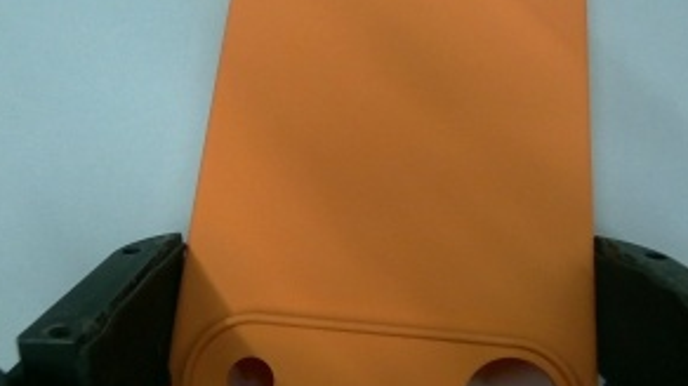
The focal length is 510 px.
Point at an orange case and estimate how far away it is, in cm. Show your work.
Location: (389, 276)
Opposite edges: (194, 223), (590, 223)
Span in pixels = 590 - 194 = 396 px
True span ≈ 6.5 cm
Depth = focal length × true span / span in pixels = 510 × 6.5 / 396 = 8.4 cm
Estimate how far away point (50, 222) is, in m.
0.11
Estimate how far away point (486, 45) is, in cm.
9.2
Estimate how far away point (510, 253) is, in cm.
8.2
